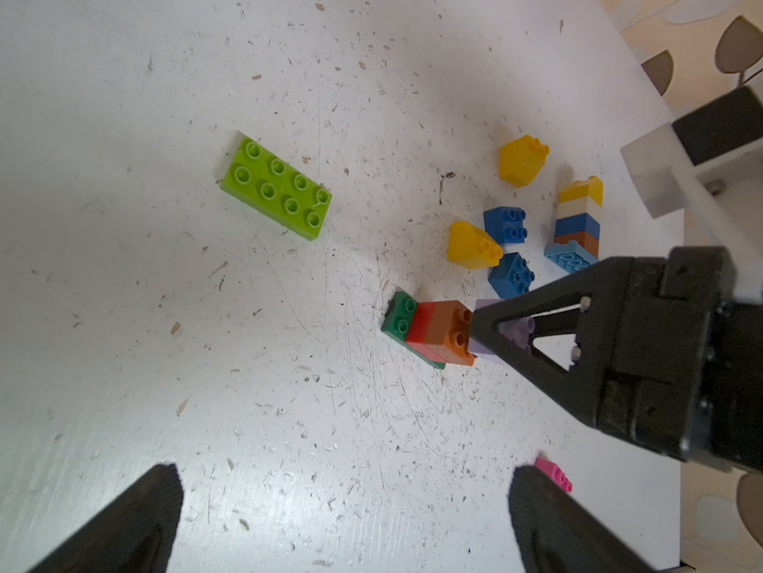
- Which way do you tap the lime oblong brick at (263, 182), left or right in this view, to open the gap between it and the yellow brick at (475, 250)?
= left
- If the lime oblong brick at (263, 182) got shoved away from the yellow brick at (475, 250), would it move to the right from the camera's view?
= no
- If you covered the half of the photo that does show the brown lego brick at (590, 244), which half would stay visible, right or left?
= left
